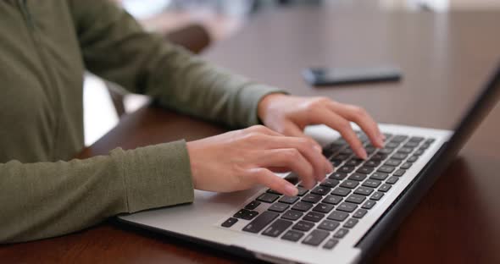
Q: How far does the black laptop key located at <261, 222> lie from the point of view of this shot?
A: 0.896 meters
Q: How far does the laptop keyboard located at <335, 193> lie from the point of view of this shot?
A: 0.947 meters
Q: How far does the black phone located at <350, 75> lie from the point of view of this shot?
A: 1.393 meters
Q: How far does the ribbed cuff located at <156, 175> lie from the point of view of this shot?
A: 0.947 meters
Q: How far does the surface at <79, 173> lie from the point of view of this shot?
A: 0.944 meters
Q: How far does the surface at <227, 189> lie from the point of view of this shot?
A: 0.957 meters
